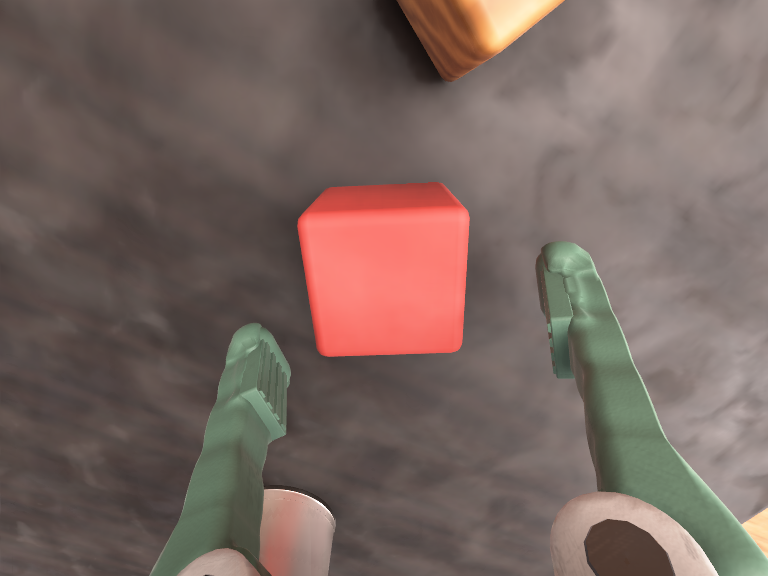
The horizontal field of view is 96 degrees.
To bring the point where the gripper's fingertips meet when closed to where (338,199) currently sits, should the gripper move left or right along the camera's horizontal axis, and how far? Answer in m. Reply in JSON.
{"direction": "left", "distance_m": 0.022}

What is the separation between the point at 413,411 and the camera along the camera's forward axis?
0.193 metres

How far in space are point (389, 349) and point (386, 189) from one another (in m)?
0.058

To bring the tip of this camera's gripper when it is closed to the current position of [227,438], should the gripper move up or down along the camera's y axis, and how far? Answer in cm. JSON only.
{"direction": "down", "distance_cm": 2.9}

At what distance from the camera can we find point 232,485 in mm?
80

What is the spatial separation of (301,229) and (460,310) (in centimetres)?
5.4

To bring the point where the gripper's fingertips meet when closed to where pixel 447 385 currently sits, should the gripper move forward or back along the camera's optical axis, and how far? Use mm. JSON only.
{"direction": "forward", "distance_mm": 50}

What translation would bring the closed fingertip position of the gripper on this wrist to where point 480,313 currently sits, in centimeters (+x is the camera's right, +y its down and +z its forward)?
(4.0, 0.1, 3.1)

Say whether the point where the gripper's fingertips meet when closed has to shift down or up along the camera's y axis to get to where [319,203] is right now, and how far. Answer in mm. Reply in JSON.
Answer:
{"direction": "up", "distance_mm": 37}

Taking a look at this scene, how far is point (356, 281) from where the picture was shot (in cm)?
10.4

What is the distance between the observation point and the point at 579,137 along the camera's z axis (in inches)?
5.21

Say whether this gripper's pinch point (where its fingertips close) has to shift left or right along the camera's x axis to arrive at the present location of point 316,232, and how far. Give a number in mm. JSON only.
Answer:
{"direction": "left", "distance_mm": 26}

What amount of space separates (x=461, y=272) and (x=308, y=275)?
0.046 metres

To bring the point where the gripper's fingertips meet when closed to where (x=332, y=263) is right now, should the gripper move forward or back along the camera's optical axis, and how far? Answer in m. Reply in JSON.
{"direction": "back", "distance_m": 0.033}

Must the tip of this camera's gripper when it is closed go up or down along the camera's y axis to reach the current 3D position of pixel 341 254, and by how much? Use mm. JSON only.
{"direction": "up", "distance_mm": 21}

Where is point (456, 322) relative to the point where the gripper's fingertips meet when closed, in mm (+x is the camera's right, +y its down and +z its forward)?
(16, 0, -25)

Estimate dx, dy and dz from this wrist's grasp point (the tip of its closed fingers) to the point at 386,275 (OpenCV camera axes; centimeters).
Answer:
(-0.6, -1.5, -3.2)

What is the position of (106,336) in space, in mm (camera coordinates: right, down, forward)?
(-139, 24, 174)

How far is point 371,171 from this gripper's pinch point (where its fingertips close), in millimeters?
59

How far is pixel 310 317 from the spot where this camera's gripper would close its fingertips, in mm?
54
